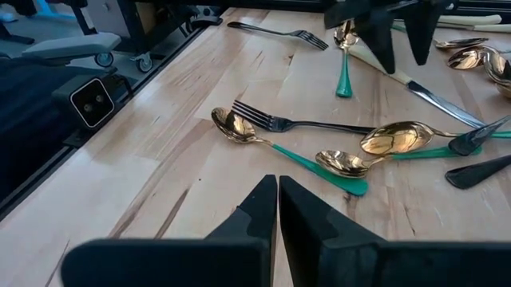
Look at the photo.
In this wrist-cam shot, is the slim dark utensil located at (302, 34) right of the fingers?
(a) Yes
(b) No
a
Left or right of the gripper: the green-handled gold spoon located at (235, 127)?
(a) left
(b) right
a
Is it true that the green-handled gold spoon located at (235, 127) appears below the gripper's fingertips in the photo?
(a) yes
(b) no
b
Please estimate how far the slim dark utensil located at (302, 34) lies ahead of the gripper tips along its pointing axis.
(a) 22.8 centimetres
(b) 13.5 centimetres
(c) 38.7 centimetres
c
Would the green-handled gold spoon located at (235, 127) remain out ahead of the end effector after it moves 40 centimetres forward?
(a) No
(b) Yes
a
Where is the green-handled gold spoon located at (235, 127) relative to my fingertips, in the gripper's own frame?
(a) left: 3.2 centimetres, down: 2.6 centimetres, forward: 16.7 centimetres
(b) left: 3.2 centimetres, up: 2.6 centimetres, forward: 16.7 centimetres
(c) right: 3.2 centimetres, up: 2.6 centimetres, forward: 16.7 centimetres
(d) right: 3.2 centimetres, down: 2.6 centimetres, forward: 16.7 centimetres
a
